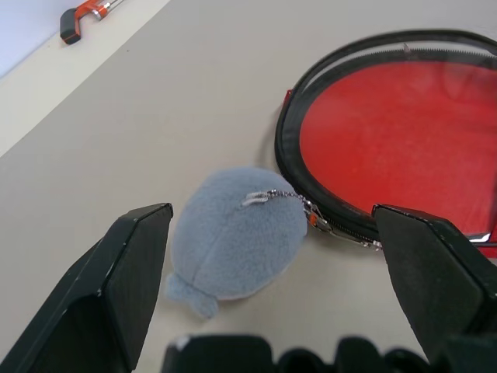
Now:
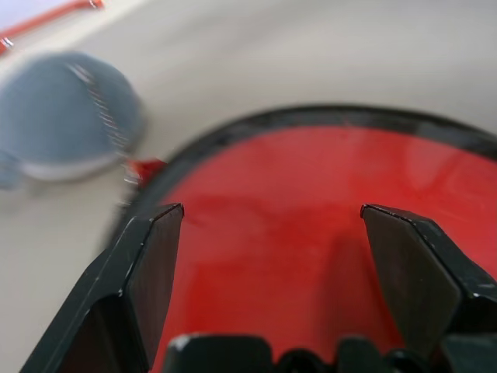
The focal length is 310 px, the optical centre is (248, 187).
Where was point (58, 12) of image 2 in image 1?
out of view
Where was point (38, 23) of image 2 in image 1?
out of view
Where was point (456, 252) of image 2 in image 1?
on the gripper
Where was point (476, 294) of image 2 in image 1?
on the gripper
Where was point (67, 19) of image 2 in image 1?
out of view
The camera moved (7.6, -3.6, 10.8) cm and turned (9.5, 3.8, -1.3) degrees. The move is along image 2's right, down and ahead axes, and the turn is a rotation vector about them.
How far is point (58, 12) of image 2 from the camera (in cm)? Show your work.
Match in image 1: out of view, so can't triangulate
Depth ≈ 47.9 cm
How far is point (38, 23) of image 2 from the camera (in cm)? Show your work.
Match in image 1: out of view, so can't triangulate
Depth ≈ 46.6 cm
